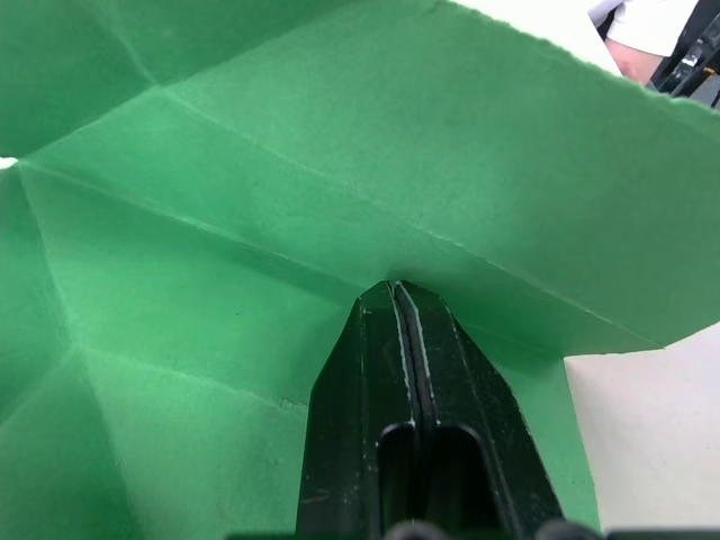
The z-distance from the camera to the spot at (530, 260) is 3 inches.
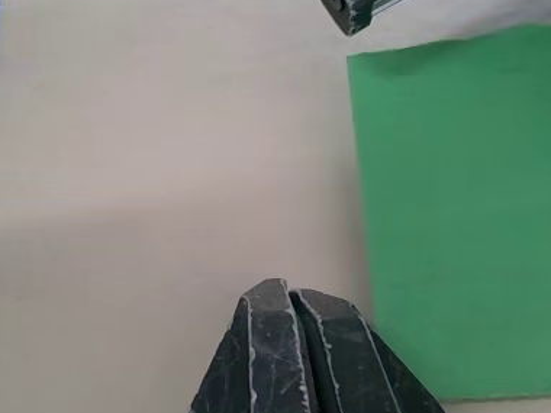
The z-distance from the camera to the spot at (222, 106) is 5 inches.
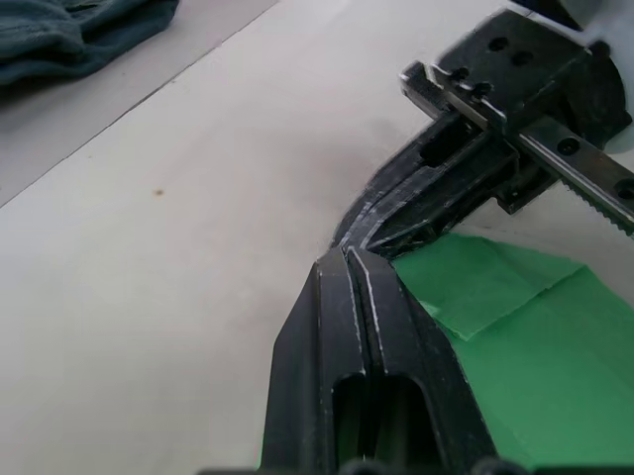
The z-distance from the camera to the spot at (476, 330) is 5 inches.
